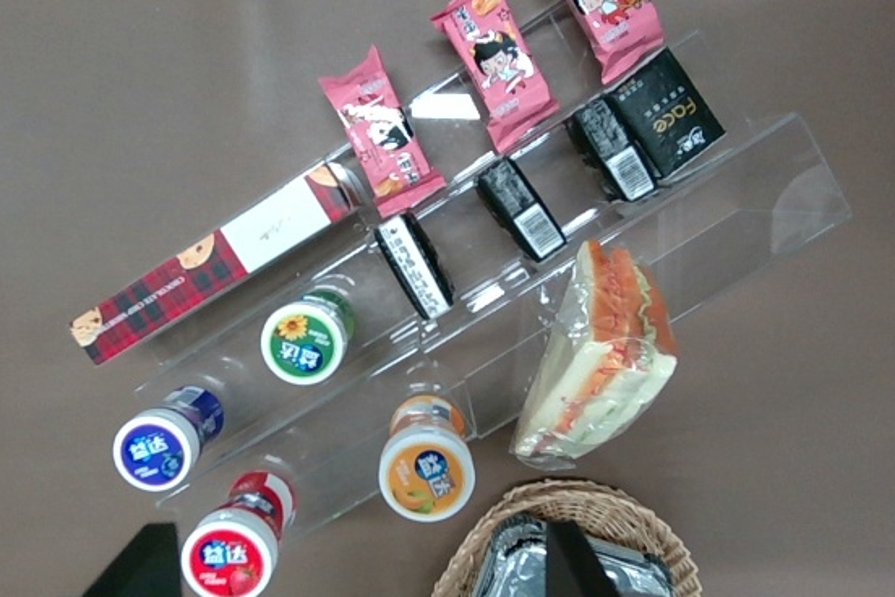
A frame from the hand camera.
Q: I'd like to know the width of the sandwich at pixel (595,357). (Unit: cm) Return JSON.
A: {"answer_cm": 6.8}
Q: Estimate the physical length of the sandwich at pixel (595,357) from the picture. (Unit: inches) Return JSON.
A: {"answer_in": 5.3}
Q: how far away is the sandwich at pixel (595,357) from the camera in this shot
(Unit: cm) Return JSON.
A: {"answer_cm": 32.5}
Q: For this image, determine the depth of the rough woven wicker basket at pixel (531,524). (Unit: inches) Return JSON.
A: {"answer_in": 20.8}
